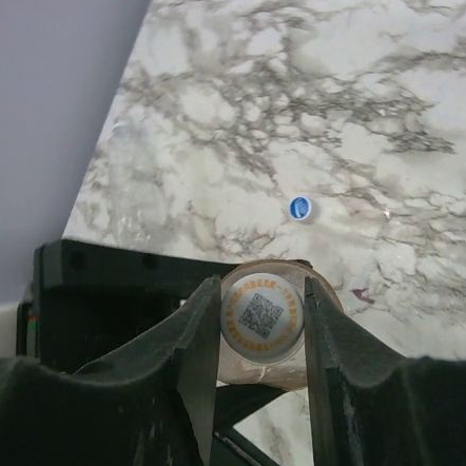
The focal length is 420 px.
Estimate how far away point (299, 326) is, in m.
0.134
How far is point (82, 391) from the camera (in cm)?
4.7
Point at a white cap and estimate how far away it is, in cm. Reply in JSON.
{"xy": [261, 306], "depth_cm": 13.4}
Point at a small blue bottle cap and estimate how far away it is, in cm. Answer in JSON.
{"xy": [302, 206], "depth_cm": 46.7}
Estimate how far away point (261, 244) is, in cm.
50.3
